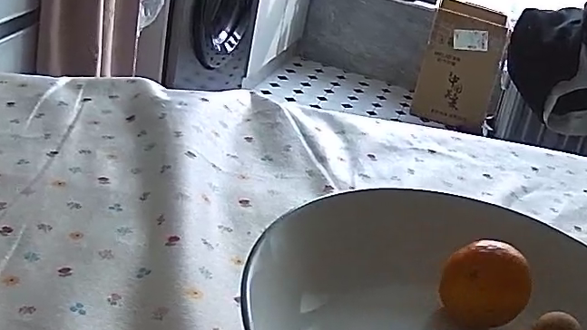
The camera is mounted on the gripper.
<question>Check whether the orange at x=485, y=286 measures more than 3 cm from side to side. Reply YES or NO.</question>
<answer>YES</answer>
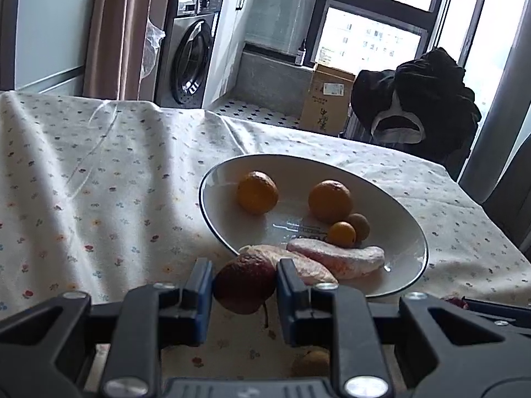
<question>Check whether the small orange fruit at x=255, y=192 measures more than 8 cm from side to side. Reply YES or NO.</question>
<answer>NO</answer>
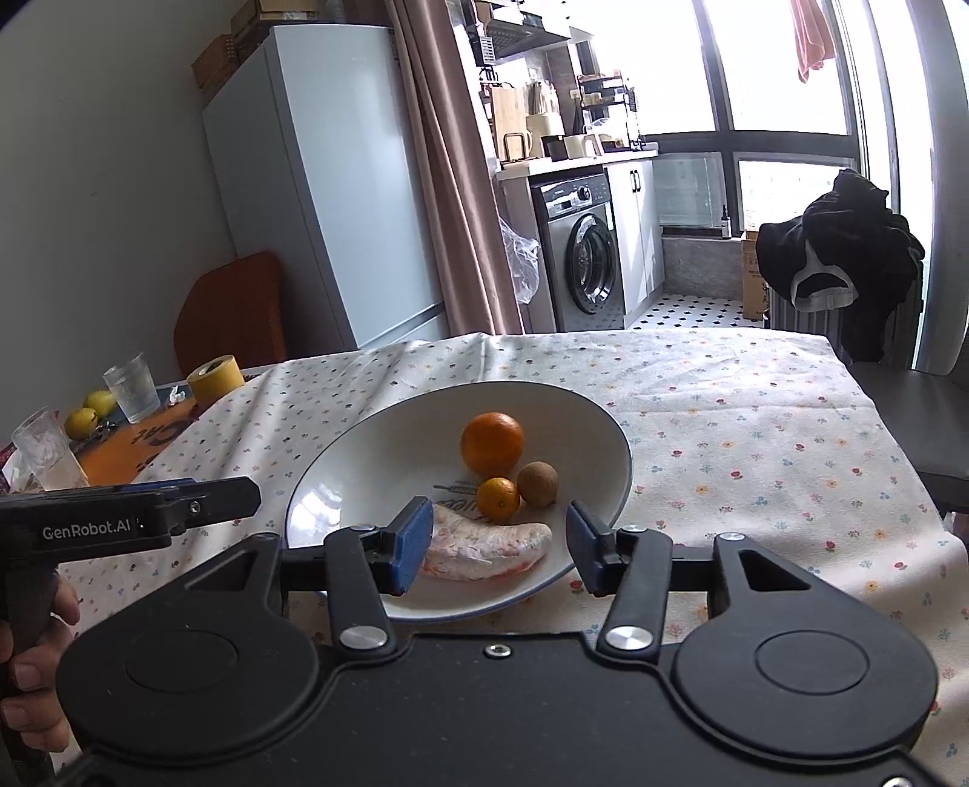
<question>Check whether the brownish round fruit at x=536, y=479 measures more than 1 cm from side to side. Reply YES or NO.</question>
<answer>YES</answer>
